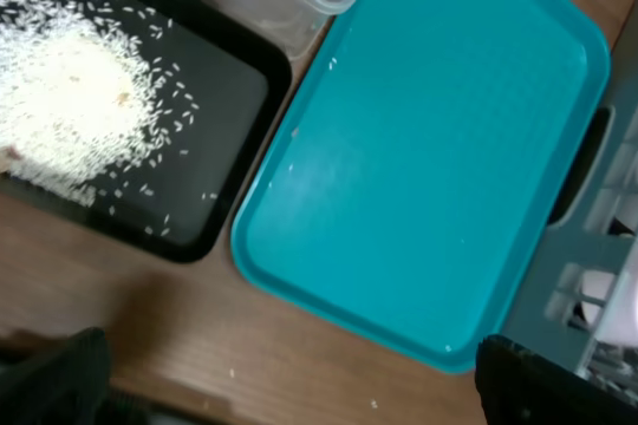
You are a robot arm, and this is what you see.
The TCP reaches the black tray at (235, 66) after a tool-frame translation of 2.1 in to the left, 1.6 in up and 11.1 in forward.
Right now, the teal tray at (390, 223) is 11.8 in from the gripper tips.
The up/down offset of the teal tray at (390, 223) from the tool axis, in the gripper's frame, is 4.1 in down.
